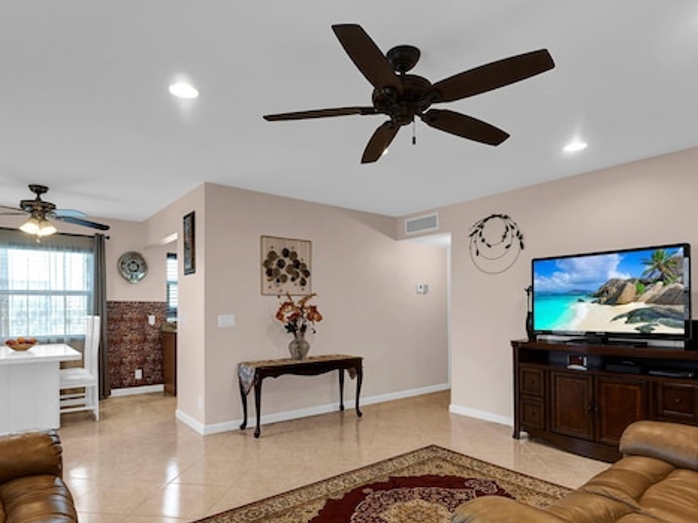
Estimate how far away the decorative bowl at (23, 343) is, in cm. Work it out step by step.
Endpoints: (4, 343), (37, 343)
True span ≈ 34.8 cm
Span in pixels = 37 - 4 = 33 px
Focal length ≈ 440 px
Distance = focal length * true span / span in pixels = 440 * 34.8 / 33 = 464.0 cm
